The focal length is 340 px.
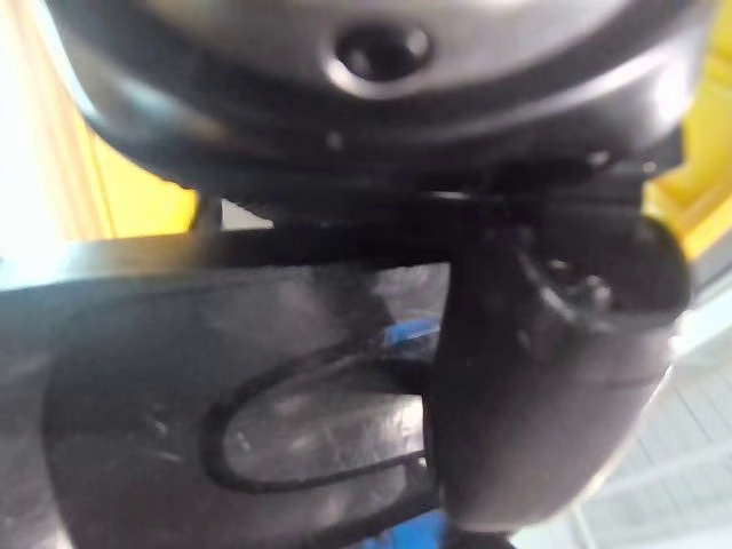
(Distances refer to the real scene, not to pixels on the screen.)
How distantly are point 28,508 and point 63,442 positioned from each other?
0.054 ft

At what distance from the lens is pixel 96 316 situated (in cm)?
6.8

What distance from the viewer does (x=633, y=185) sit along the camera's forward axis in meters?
0.06

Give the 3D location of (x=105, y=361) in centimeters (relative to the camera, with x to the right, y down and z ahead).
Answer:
(-5.9, 1.5, 7.3)

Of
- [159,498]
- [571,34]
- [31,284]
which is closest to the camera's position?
[571,34]

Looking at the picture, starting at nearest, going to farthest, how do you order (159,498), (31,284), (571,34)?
(571,34) < (31,284) < (159,498)

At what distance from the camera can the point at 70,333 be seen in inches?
2.67

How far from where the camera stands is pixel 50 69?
190 millimetres

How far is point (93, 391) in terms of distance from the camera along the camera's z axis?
0.07m

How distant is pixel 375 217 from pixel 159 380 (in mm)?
62

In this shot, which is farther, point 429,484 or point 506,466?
point 429,484

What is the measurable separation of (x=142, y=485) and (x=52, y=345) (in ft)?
0.14

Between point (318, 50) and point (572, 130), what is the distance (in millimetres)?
36

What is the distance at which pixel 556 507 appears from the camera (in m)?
0.07

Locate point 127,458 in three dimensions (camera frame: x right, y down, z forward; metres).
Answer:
(-0.061, 0.039, 0.081)

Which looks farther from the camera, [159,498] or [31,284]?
[159,498]

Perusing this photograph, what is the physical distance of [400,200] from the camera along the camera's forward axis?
2.43 inches

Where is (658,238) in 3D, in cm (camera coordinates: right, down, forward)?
(4.3, -0.8, 5.3)

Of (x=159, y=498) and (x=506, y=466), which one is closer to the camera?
(x=506, y=466)

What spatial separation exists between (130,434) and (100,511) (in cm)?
2.1

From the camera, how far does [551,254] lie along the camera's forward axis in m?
0.05

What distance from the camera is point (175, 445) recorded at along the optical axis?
85mm
